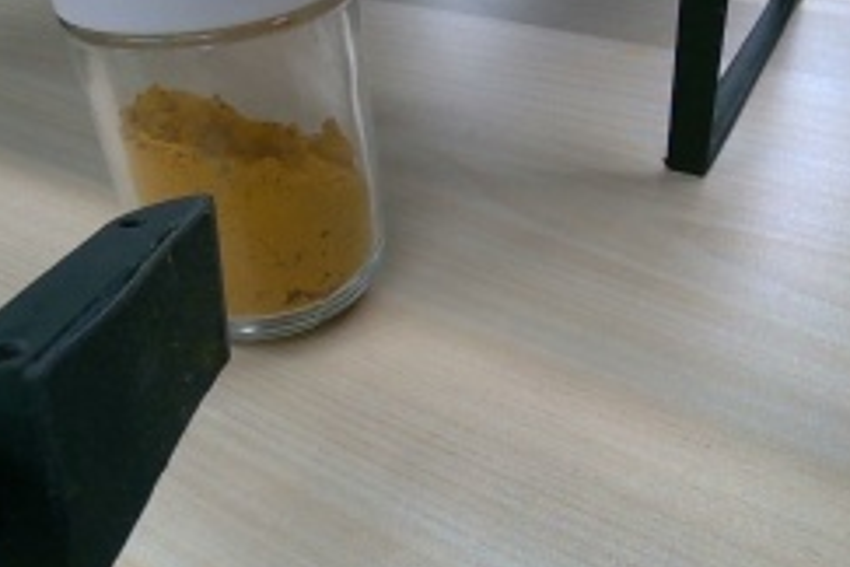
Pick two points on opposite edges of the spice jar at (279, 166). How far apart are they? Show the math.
Physical size ≈ 6.0 cm
Endpoints: (121, 192), (366, 152)
Size in pixels = sqrt((366 - 121)^2 + (192 - 152)^2) = 248 px
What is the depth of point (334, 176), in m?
0.186
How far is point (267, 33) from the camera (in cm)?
16.2
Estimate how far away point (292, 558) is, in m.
0.150
